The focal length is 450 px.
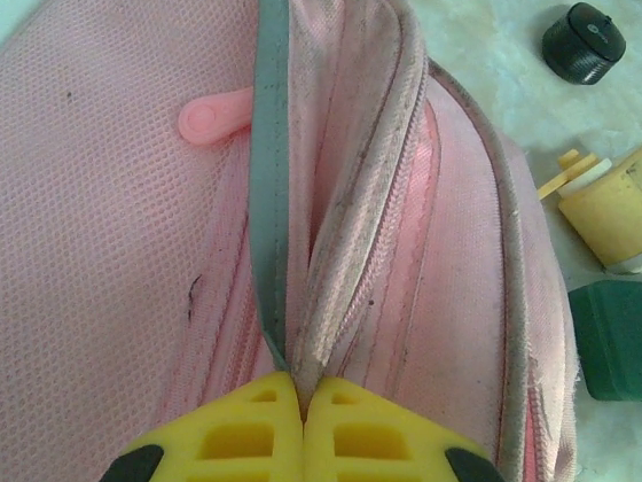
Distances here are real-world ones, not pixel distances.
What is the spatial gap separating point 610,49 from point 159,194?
0.377m

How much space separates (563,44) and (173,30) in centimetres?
32.1

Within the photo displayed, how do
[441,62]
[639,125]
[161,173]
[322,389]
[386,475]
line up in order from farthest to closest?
1. [639,125]
2. [441,62]
3. [161,173]
4. [322,389]
5. [386,475]

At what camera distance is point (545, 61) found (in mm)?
376

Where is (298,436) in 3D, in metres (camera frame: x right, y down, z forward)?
(-0.003, 0.029, 0.068)

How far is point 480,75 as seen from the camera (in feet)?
1.130

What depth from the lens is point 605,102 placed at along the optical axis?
0.383m

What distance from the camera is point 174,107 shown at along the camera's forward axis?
0.166m

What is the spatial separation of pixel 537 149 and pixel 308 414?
32.0cm

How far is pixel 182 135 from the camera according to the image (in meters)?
0.162

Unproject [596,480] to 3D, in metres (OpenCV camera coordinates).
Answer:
(0.152, 0.132, 0.255)

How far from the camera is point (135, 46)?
17.1 centimetres

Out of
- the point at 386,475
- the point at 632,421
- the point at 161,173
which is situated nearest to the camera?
the point at 386,475

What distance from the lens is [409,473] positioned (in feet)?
0.198

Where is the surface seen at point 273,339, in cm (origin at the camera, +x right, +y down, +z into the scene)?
(-1.0, 2.1, 9.8)

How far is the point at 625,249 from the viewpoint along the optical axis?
285mm

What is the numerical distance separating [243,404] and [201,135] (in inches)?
4.42

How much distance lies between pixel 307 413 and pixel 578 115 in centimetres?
37.9

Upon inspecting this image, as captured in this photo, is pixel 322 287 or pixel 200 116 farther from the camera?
pixel 200 116

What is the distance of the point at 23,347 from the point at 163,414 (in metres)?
0.046

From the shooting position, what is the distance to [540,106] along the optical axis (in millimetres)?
354

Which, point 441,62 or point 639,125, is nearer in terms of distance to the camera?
point 441,62

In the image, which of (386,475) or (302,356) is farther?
(302,356)
